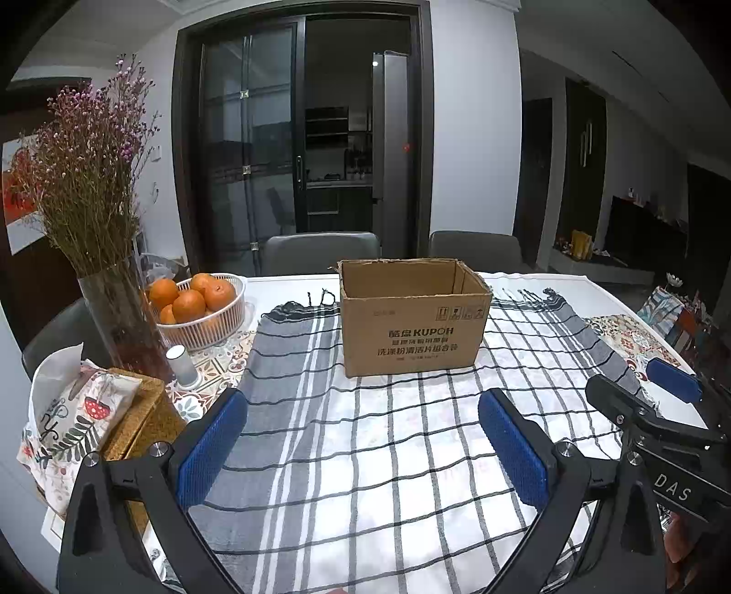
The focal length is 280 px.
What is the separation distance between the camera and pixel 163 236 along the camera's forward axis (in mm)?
1485

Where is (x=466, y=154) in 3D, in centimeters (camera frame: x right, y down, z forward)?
(60.8, -91.1, 137.7)

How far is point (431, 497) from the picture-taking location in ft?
0.900

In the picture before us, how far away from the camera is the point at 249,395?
1.361 feet

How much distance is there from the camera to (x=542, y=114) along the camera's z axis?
2.104m

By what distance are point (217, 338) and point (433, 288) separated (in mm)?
458

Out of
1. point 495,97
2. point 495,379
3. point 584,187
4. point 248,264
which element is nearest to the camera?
point 495,379

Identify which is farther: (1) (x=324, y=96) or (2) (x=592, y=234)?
(1) (x=324, y=96)

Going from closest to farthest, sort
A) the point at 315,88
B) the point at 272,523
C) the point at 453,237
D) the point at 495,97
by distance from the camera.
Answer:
the point at 272,523, the point at 453,237, the point at 495,97, the point at 315,88

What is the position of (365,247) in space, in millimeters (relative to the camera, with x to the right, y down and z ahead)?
(8, -194, 846)

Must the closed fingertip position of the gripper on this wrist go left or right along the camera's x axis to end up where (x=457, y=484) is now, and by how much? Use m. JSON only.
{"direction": "right", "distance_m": 0.117}

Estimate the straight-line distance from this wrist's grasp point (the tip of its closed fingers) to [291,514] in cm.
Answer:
24.9

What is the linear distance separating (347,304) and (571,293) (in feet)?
2.644

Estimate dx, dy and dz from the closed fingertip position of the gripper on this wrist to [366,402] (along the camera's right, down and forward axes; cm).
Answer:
(0.7, 10.6, 28.3)

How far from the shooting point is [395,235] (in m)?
1.858

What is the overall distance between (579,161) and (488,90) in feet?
5.658

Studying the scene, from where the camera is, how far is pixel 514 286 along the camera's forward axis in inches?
30.51

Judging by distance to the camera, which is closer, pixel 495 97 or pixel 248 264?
pixel 495 97

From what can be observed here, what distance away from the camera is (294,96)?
49.04 inches

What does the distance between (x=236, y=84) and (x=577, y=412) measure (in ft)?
6.823

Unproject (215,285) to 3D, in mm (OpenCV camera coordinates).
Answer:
(-303, -52, 522)

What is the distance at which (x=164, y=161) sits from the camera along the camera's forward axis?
1.245m

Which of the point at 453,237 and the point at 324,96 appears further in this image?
the point at 324,96

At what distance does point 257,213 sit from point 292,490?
167.6cm

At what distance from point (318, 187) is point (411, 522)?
3489 millimetres

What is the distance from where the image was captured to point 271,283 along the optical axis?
791mm

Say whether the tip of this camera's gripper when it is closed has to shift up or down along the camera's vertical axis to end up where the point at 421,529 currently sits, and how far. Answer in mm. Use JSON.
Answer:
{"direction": "down", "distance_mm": 209}
